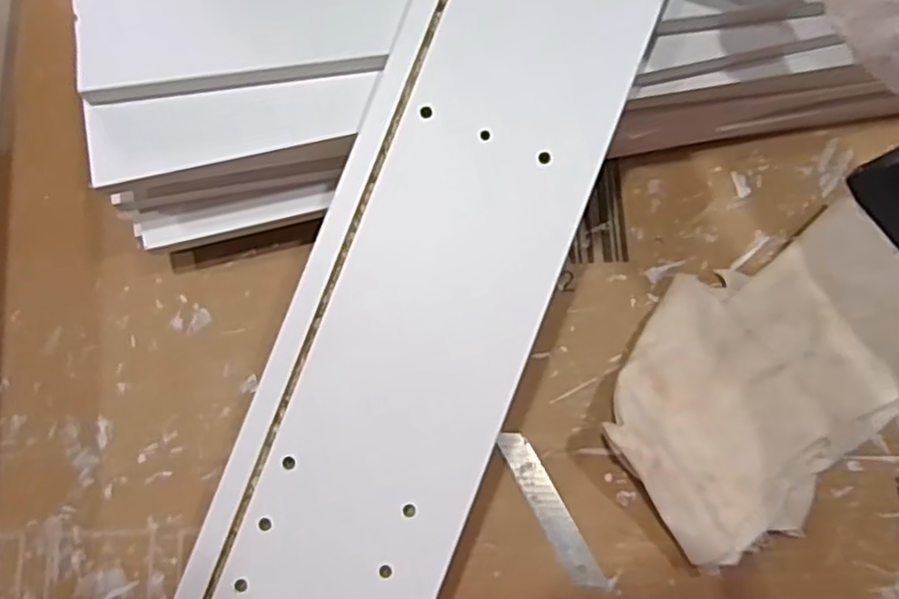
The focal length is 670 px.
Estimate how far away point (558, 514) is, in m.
0.388
